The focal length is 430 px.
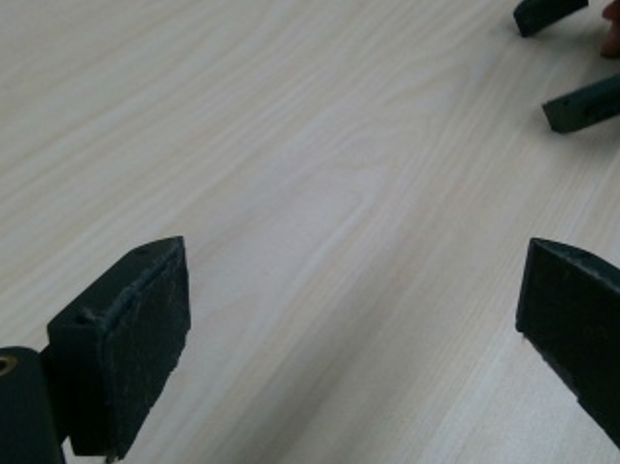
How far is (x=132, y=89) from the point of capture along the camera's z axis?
9.32 inches

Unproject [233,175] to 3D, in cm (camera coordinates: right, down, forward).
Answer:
(-3.8, -2.8, 21.2)

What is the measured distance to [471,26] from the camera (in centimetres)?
28.8

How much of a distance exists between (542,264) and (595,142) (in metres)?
0.20

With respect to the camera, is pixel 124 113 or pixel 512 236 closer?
pixel 512 236

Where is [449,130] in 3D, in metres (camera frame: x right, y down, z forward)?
(0.078, -0.057, 0.238)

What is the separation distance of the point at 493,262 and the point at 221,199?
0.13 metres

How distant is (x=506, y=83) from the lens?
26.1cm

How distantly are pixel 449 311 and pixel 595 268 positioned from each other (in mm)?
112

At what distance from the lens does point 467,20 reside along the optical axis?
29.1cm

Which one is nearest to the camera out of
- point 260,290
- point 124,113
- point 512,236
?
point 260,290

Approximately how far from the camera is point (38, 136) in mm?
216

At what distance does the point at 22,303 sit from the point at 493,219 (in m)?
0.21

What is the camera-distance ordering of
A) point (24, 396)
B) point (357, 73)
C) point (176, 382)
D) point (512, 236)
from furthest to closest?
point (357, 73)
point (512, 236)
point (176, 382)
point (24, 396)

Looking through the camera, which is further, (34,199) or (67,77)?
(67,77)

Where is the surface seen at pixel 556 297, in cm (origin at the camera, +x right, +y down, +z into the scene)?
(4.8, 1.3, 8.3)

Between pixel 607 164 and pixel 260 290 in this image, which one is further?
pixel 607 164

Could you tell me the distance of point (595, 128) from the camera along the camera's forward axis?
0.811 ft

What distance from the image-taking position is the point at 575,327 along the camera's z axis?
7.8 cm

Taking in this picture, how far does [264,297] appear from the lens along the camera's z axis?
0.18m

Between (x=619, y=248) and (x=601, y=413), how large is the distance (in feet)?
0.56

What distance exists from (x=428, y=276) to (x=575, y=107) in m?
0.13

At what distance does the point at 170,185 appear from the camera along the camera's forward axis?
207mm
